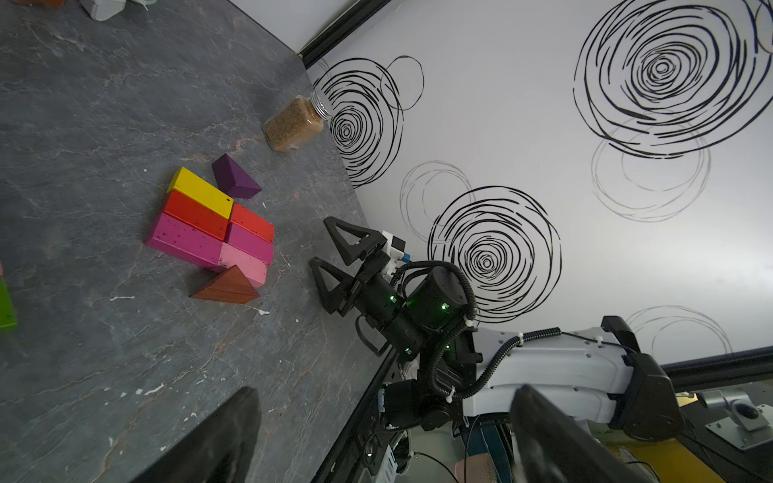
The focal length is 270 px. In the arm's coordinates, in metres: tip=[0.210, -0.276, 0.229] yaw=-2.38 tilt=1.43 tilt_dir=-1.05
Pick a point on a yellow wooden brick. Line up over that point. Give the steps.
Yellow wooden brick: at (186, 182)
Spot straight below the gripper: (86, 467)
Error right in the picture ≈ -0.065 m (measured parallel to the ground, though from here the point appears right of the landing spot)
Error up in the picture ≈ 0.217 m
Picture right, in the arm's axes = (cos(yaw), sin(yaw)) = (cos(-2.38), sin(-2.38)) = (-0.724, -0.690)
Picture up, in the arm's axes = (-sin(yaw), cos(yaw)) = (0.690, -0.724)
Move = error right × picture right + error up × picture up = -0.065 × (-0.724, -0.690) + 0.217 × (0.690, -0.724) = (0.197, -0.112) m
Target = tip + move = (0.210, -0.276) + (0.197, -0.112) = (0.407, -0.388) m
Length of the move = √(0.197² + (-0.112)²) = 0.227 m
Lined up already (within 0.02 m)? 0.227 ≥ 0.02, so no
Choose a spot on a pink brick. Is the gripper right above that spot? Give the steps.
Pink brick: at (251, 265)
Spot straight below the gripper: (86, 467)
Error right in the picture ≈ 0.036 m
Error up in the picture ≈ 0.185 m
Picture right, in the arm's axes = (cos(yaw), sin(yaw)) = (cos(-2.38), sin(-2.38)) = (-0.724, -0.690)
Picture up, in the arm's axes = (-sin(yaw), cos(yaw)) = (0.690, -0.724)
Move = error right × picture right + error up × picture up = 0.036 × (-0.724, -0.690) + 0.185 × (0.690, -0.724) = (0.102, -0.159) m
Target = tip + move = (0.210, -0.276) + (0.102, -0.159) = (0.312, -0.435) m
Length of the move = √(0.102² + (-0.159)²) = 0.189 m
Lined up (within 0.02 m)? 0.189 ≥ 0.02, so no
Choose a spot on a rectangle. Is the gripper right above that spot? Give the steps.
Rectangle: at (173, 237)
Spot straight below the gripper: (86, 467)
Error right in the picture ≈ -0.044 m (measured parallel to the ground, though from here the point appears right of the landing spot)
Error up in the picture ≈ 0.155 m
Picture right, in the arm's axes = (cos(yaw), sin(yaw)) = (cos(-2.38), sin(-2.38)) = (-0.724, -0.690)
Picture up, in the arm's axes = (-sin(yaw), cos(yaw)) = (0.690, -0.724)
Move = error right × picture right + error up × picture up = -0.044 × (-0.724, -0.690) + 0.155 × (0.690, -0.724) = (0.139, -0.082) m
Target = tip + move = (0.210, -0.276) + (0.139, -0.082) = (0.349, -0.358) m
Length of the move = √(0.139² + (-0.082)²) = 0.161 m
Lined up (within 0.02 m)? 0.161 ≥ 0.02, so no
